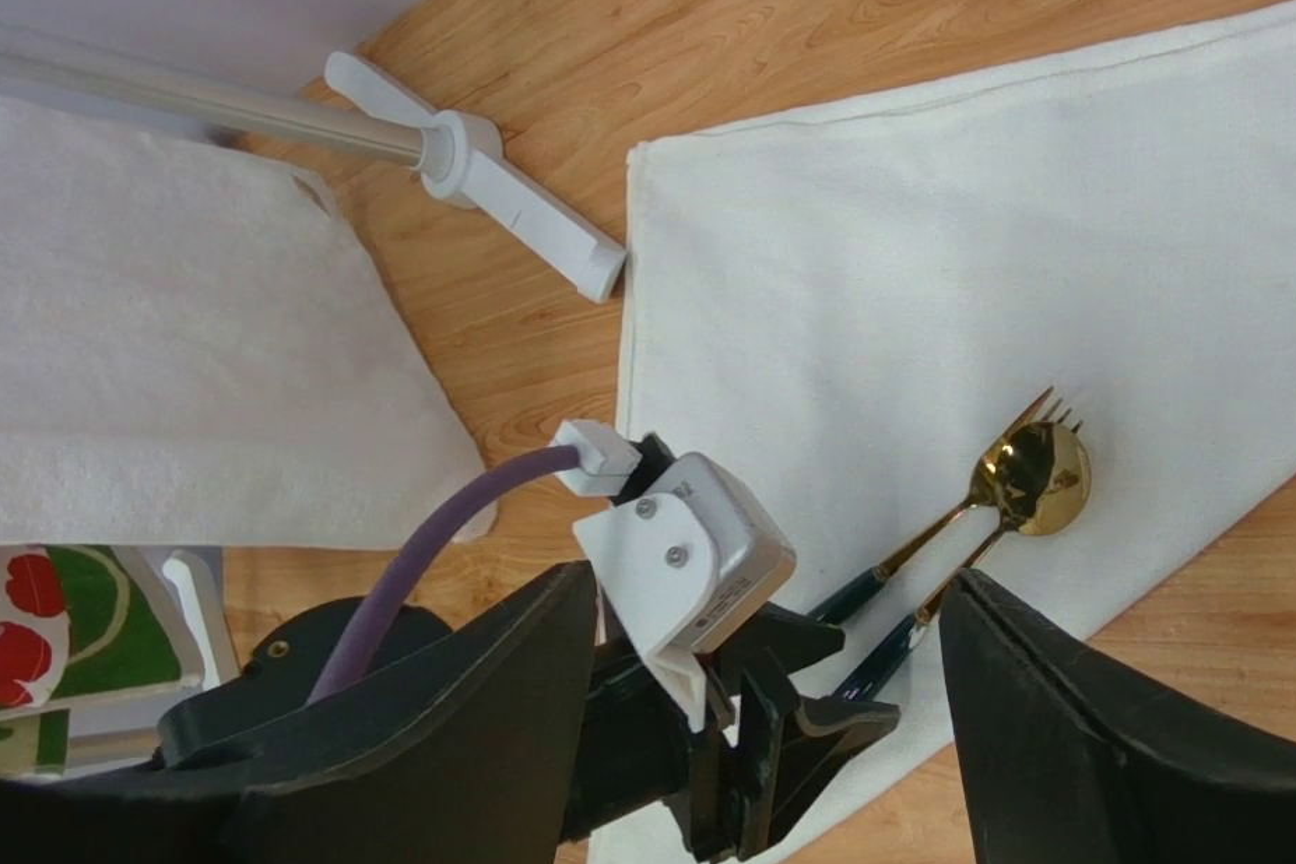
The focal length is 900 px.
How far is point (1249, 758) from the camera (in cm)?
6.8
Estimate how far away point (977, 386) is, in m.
0.374
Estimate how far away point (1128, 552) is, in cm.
33.5
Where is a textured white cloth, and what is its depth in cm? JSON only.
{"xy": [1191, 221], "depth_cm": 32.4}
